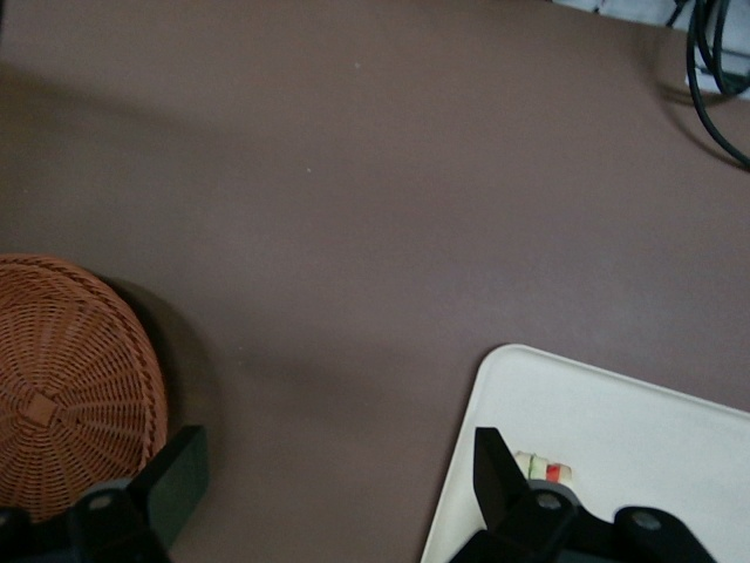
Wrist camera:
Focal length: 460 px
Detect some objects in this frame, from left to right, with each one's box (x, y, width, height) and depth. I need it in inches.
- brown wicker basket: [0, 255, 168, 266]; 16.8 in
- white tray: [422, 345, 328, 218]; 15.5 in

